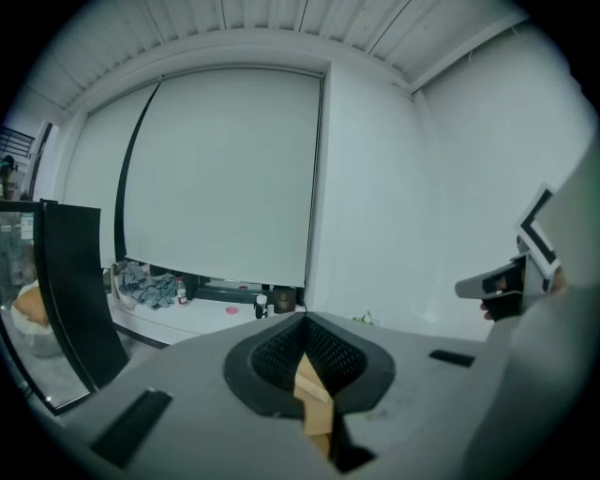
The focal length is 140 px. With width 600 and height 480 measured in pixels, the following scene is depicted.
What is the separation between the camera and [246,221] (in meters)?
0.891

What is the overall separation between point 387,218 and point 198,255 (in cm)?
136.0

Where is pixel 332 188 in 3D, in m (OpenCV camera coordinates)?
(0.182, -0.311, 0.811)

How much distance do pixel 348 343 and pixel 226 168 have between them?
1113 mm

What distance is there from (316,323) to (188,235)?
112.3cm

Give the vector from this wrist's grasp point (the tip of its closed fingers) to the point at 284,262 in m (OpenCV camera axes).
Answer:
(-0.123, 0.089, 0.820)

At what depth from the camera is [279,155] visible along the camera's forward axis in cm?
88.8

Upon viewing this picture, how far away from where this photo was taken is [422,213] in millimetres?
960

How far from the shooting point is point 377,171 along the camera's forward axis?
2.853ft

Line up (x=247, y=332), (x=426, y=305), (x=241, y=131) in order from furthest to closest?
(x=426, y=305) > (x=241, y=131) > (x=247, y=332)

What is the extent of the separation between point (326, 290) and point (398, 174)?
1006mm

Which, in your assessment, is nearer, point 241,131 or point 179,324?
point 179,324

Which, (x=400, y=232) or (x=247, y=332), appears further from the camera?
(x=400, y=232)

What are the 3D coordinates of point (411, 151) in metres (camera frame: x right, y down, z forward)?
(0.943, -0.774, 0.923)

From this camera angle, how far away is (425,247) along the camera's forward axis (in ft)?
3.204

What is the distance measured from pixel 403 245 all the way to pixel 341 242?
0.531 m

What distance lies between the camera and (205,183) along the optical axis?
2.773 ft

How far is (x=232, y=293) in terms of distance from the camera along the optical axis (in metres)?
1.058

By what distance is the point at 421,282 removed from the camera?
98.9 centimetres

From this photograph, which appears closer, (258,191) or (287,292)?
(258,191)

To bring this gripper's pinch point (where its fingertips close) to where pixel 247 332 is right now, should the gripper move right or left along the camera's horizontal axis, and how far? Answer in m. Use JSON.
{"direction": "left", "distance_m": 0.042}

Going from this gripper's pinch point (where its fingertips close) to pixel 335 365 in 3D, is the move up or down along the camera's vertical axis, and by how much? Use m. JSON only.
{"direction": "down", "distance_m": 0.023}

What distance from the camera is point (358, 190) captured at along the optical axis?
0.852m

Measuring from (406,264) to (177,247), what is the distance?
1744 millimetres

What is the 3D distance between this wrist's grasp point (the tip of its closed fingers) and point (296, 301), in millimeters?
1033

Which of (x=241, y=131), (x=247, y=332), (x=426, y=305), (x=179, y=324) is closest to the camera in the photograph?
(x=247, y=332)

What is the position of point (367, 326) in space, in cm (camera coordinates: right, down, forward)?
(4.4, 5.7, 8.0)
